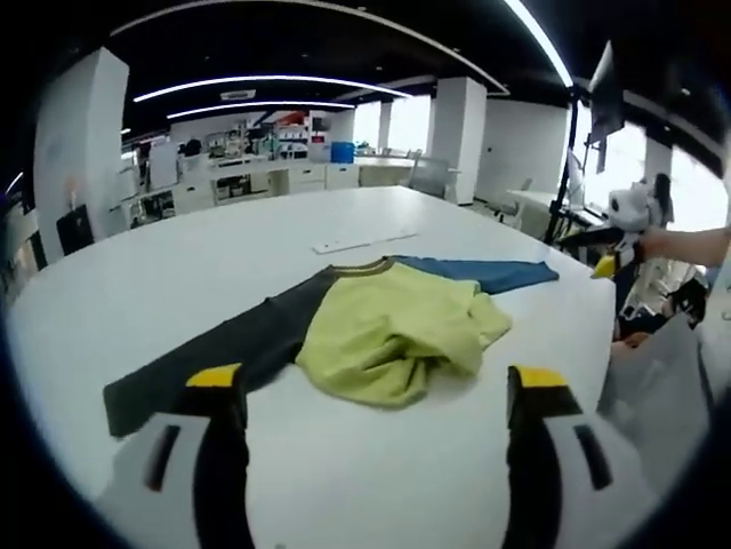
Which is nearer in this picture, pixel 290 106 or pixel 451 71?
pixel 451 71

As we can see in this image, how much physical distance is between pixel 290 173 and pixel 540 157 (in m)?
4.529

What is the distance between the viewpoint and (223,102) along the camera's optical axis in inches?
152.99

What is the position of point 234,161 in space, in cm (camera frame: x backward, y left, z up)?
(-369.7, 263.9, 206.7)

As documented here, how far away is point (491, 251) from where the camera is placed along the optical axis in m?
0.610

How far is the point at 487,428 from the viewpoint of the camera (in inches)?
7.91

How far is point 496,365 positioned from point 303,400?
245 mm

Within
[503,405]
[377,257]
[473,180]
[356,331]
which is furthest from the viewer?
[473,180]

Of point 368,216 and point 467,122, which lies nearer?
point 368,216

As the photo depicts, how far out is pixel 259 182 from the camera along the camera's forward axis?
13.026ft

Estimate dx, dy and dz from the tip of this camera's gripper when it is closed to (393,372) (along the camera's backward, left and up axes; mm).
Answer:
(-129, -23, -61)

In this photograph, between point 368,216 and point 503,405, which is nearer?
point 503,405

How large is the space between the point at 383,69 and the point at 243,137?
353.6cm

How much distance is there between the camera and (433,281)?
17.23 inches

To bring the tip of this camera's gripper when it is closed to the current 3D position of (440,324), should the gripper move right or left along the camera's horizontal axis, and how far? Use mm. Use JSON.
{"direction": "right", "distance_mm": 76}

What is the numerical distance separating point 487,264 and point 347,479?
0.515 m

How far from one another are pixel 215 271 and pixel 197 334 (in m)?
0.184

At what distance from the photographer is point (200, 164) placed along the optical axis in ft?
5.103

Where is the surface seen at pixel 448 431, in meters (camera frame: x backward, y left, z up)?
(-0.202, -0.075, -0.164)

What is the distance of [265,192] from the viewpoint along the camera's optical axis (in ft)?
12.943

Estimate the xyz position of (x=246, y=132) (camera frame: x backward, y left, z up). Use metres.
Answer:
(-4.531, 3.081, 3.339)

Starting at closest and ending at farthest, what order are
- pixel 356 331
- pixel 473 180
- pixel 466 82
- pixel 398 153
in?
pixel 356 331
pixel 466 82
pixel 473 180
pixel 398 153

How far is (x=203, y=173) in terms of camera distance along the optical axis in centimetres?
160.9

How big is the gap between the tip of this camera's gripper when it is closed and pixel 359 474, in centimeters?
13.5

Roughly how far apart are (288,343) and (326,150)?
9.156ft

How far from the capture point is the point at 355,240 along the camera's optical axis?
22.98 inches

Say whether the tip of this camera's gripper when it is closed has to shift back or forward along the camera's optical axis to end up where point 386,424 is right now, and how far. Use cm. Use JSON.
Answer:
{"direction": "forward", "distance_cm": 8.5}
